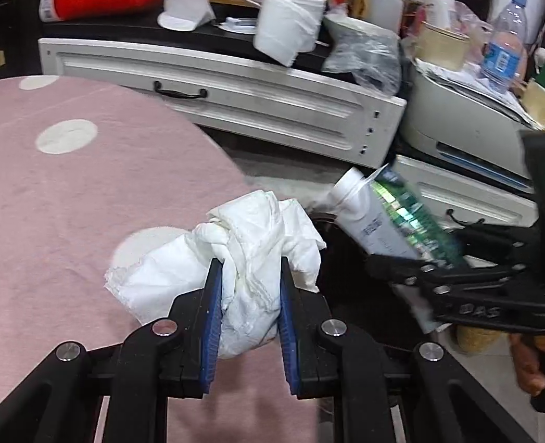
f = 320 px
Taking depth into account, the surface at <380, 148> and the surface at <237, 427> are 0.512 metres apart.
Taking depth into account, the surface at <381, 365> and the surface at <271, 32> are 0.481 metres apart.
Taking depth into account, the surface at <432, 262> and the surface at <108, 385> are 0.188 metres apart.
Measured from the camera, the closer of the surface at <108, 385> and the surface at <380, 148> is the surface at <108, 385>.
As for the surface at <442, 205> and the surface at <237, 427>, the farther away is the surface at <442, 205>.
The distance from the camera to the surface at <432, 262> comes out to 0.186 metres.
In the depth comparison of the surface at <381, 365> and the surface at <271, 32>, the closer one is the surface at <381, 365>.
